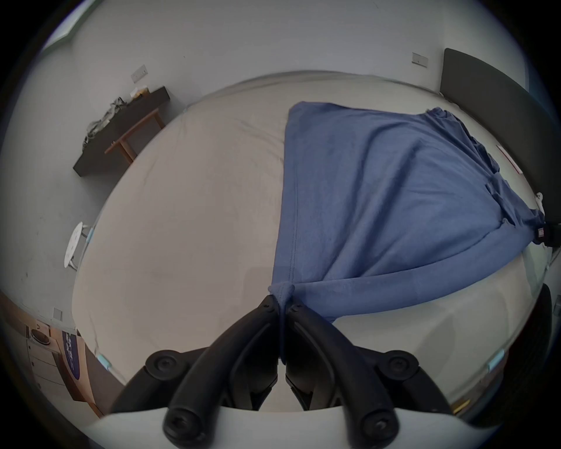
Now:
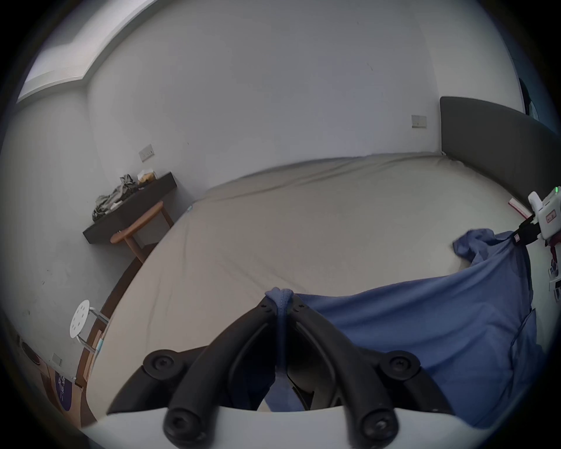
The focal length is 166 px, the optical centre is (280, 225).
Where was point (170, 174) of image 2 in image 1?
[163, 87]
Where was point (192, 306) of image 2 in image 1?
[195, 149]
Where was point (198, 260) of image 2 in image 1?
[200, 127]
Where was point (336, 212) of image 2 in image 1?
[330, 93]
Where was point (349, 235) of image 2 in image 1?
[341, 102]
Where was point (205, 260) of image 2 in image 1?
[208, 125]
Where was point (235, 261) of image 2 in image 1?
[238, 118]
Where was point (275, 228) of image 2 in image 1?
[274, 100]
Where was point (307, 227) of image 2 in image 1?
[304, 98]
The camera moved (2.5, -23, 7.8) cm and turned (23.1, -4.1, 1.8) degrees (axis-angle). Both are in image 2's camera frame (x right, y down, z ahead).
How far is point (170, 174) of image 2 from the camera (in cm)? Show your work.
In image 1: (163, 87)
Lens distortion: too large to triangulate
Estimated depth ≈ 112.1 cm
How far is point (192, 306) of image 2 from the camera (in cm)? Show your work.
In image 1: (195, 149)
Lens distortion: too large to triangulate
Estimated depth ≈ 34.6 cm
